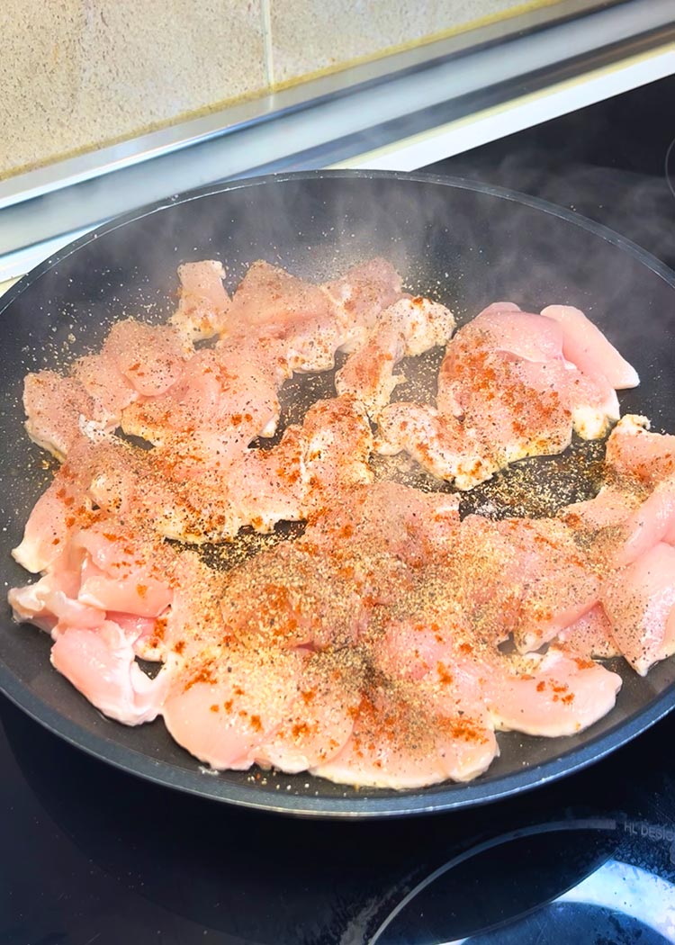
Query: distance from camera to the raw chicken breast piece located at (110, 673)?
Result: Approx. 49.2 centimeters
